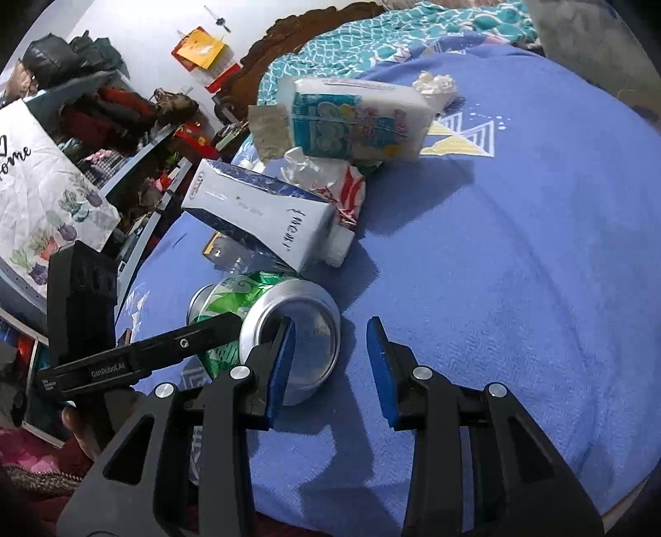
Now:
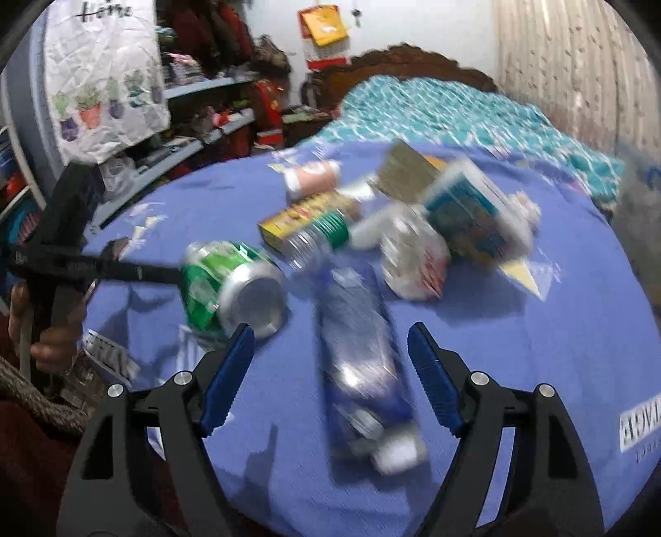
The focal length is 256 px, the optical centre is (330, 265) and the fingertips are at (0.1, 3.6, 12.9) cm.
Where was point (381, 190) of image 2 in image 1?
[269, 157]
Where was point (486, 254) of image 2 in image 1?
[390, 146]
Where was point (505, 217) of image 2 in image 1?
[374, 97]
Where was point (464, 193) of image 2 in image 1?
[309, 106]
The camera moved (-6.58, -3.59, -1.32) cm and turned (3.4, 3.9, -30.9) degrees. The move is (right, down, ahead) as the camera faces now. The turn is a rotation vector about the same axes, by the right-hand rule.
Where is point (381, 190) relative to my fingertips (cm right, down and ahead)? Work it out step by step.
Match in image 1: (269, 157)
Lens distortion: small
With the camera's turn undone = (269, 157) rotated by (-3.4, -3.9, 30.9) degrees = (313, 153)
Shift in x = 313 − 381 = -68 px
Pixels from centre = 313 − 330 = -17 px
Depth = (focal length × move right − pixels from centre × move ahead) ÷ shift = (256 × (-6.58) − (-17) × (-1.32)) ÷ (-68) = (-1684.48 − 22.44) ÷ (-68) = -1706.92 ÷ (-68) = 25.1 cm
Right of the camera ≈ 5.2 cm
Down from the camera ≈ -7.7 cm
Offset = (right, down, depth) − fingertips = (5.2, -7.7, 25.1) − (0.1, 3.6, 12.9) = (5.1, -11.3, 12.2) cm
Between the fingers? no
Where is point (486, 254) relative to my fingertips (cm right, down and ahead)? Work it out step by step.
Match in image 1: (390, 146)
Lens distortion: too large to triangulate
Depth by eye ≈ 19.4 cm
Right of the camera ≈ 13.7 cm
Down from the camera ≈ -1.0 cm
Offset = (right, down, depth) − fingertips = (13.7, -1.0, 19.4) − (0.1, 3.6, 12.9) = (13.6, -4.6, 6.5) cm
Between the fingers? no
